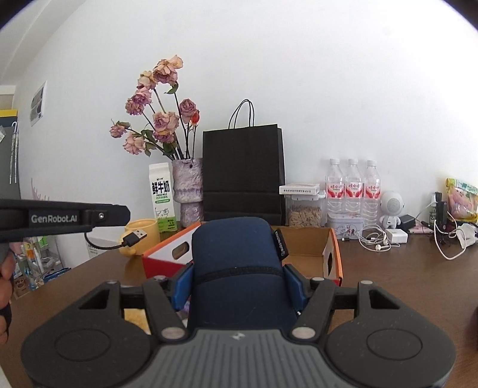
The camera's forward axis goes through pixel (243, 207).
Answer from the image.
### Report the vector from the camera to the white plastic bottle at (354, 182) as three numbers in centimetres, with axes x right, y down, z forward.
(35.3, -10.1, 61.3)

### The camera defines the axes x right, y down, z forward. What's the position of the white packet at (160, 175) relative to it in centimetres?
(-26.0, -13.0, 69.2)

